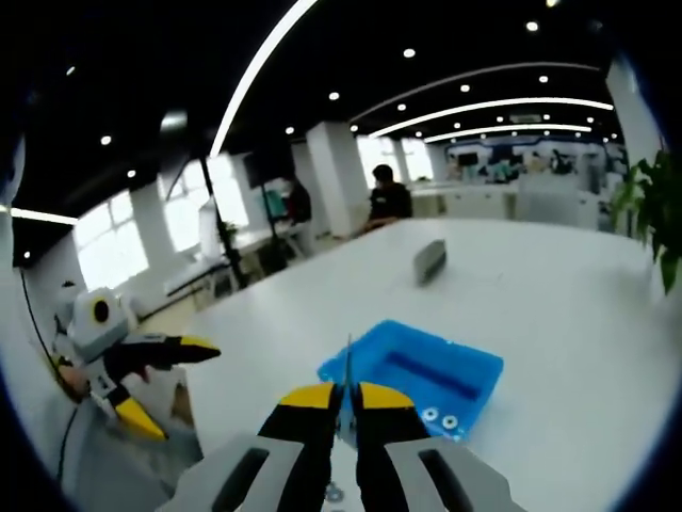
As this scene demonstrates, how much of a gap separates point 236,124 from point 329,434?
4111 millimetres

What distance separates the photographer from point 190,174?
3.06m

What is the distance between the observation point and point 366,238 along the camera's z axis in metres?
1.01

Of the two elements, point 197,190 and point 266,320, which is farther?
point 197,190

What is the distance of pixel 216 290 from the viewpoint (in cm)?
198.7

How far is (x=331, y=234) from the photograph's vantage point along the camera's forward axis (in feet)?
14.91

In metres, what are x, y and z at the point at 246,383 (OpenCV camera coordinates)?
(-0.155, 0.177, 0.303)

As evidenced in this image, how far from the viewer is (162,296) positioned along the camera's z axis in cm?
303.1

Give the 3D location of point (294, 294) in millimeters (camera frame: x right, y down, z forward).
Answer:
(-134, 61, 594)

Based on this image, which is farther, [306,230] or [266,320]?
[306,230]

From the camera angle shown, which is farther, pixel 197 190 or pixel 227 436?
pixel 197 190

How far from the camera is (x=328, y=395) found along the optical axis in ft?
0.28

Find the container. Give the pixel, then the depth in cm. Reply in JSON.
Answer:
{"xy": [438, 368], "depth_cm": 24.0}

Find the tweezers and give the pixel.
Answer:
(348, 370)

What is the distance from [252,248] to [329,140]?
2583 millimetres

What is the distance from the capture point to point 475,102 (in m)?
2.87

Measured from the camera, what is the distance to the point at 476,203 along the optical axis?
2.15 meters

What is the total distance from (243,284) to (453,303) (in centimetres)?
83.7

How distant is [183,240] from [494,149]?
21.782ft
